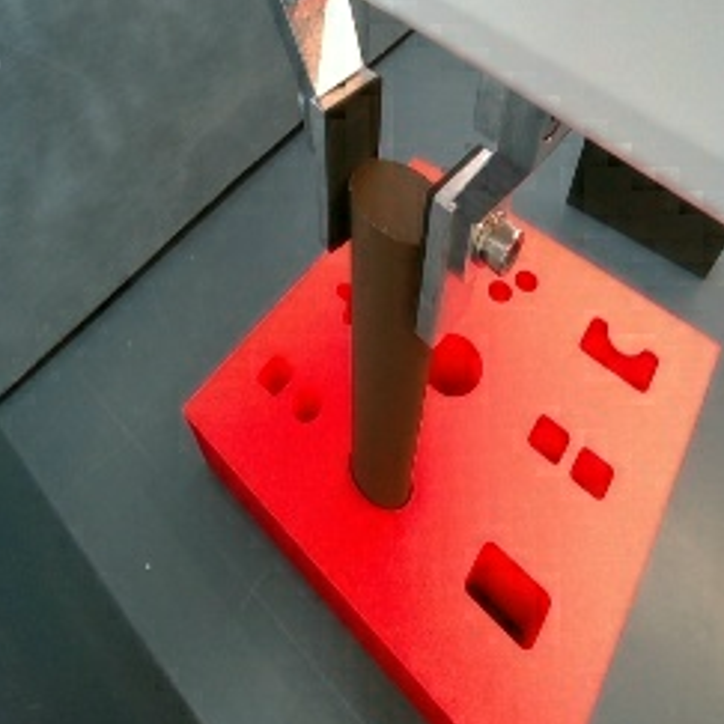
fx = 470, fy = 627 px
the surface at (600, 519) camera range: 231 millimetres
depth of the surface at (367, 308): 158 millimetres
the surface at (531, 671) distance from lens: 201 millimetres
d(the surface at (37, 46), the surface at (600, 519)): 440 millimetres
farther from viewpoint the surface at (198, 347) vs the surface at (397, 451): the surface at (198, 347)
